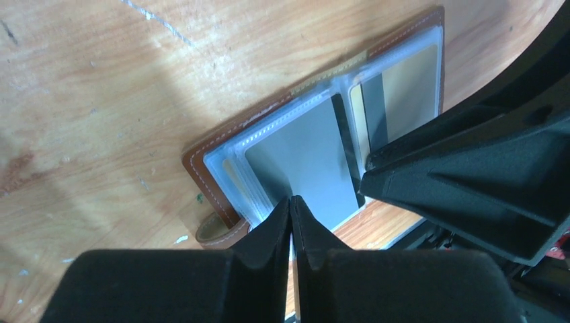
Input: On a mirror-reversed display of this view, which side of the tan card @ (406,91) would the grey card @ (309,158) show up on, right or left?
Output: right
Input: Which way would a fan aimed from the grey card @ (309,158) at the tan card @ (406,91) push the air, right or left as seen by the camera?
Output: right
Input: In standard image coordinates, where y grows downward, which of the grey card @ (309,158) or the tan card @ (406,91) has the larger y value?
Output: the grey card
